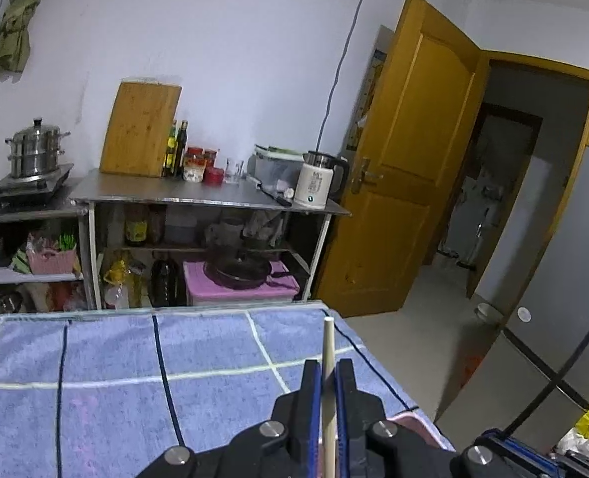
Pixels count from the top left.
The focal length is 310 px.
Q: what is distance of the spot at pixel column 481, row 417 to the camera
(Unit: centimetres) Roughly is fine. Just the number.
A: 93
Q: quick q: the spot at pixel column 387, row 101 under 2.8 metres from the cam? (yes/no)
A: yes
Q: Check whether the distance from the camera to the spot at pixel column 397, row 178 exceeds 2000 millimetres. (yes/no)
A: no
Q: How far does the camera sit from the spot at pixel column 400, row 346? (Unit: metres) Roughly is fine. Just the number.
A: 1.72
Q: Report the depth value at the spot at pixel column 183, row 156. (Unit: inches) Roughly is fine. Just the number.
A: 55
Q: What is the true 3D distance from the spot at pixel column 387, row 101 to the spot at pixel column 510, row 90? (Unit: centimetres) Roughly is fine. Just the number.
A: 215
